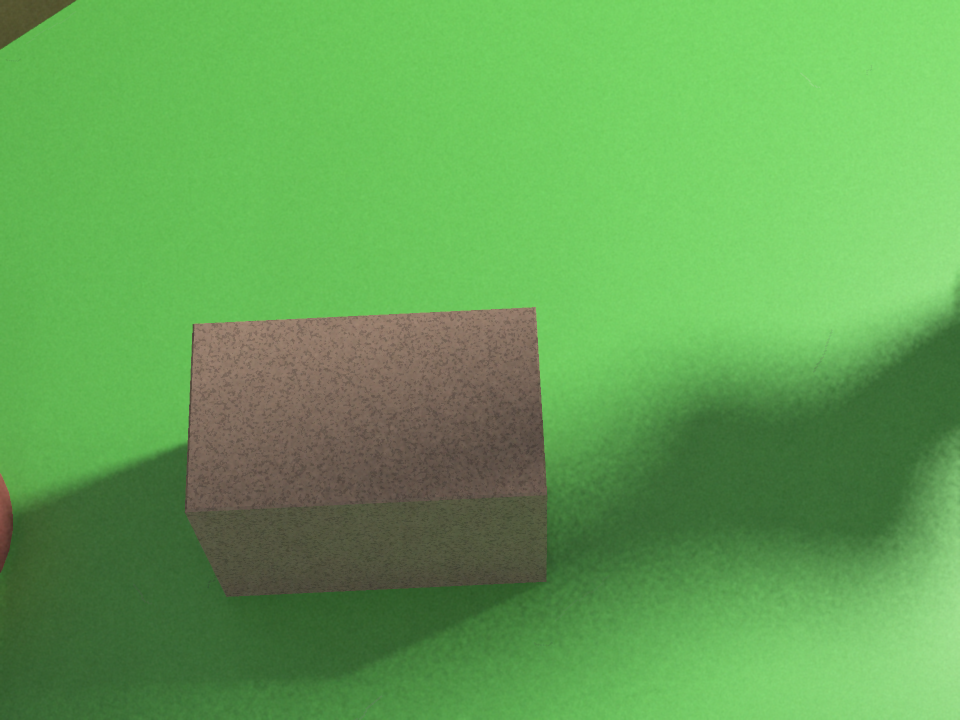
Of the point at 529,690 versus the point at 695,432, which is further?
the point at 695,432

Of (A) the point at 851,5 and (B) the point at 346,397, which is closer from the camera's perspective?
(B) the point at 346,397

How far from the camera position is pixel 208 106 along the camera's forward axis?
0.735 meters

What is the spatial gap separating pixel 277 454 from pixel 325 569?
64 millimetres

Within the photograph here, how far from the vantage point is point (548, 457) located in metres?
0.657

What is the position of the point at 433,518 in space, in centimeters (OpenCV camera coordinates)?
(-1.5, 5.3, 57.3)

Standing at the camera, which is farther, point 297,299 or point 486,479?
point 297,299

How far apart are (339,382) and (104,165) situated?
202 mm

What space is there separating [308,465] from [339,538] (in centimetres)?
3.4

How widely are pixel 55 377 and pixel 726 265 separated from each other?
0.270 m

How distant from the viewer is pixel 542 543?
598 millimetres

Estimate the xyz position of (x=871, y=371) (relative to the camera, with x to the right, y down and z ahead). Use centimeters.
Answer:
(15.2, 0.4, 66.9)

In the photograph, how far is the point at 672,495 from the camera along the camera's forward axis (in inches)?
25.51

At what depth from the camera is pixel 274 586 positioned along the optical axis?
627 millimetres

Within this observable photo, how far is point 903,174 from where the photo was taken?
2.325 feet

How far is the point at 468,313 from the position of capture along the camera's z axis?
23.20 inches

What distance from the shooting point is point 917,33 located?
741 mm

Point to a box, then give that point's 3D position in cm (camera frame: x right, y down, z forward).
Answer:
(368,452), at (-3.7, 3.0, 56.7)
